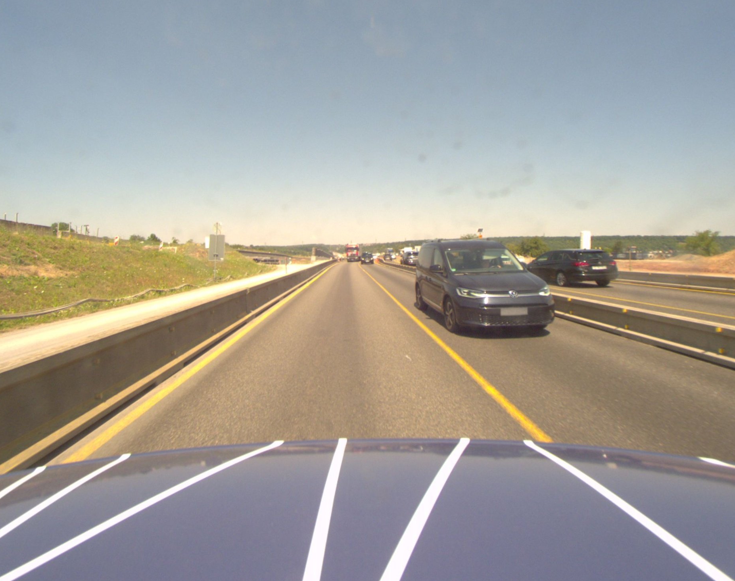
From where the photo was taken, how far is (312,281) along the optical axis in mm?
22398

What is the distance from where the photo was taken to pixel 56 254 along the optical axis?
18.2m

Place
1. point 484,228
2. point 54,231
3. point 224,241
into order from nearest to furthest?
point 54,231 < point 224,241 < point 484,228

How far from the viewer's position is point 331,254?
6345 cm

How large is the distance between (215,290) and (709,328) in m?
18.0

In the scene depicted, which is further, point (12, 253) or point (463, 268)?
point (12, 253)

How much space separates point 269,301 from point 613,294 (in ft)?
37.6

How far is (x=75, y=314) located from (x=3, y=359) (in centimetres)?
632

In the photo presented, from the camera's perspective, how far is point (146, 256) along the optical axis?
27.0 meters

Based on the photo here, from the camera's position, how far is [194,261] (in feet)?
112

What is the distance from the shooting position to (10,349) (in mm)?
6966

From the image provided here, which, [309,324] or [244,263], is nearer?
[309,324]

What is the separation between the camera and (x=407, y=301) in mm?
11736

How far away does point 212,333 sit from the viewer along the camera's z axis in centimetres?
635

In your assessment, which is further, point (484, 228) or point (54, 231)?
point (484, 228)

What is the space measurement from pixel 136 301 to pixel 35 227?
501 inches

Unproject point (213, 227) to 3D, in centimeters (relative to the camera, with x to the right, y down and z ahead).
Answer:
(-1188, -478, 2652)

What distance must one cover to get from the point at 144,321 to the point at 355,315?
5.85 m

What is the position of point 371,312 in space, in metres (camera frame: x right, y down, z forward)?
(0.06, 0.59, 10.29)

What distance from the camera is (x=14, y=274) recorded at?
14049 mm

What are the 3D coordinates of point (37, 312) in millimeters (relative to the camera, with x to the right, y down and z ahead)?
(-11482, 761, 11834)

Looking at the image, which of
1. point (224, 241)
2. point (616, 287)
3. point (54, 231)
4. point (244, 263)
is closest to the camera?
point (616, 287)

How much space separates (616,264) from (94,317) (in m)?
17.6
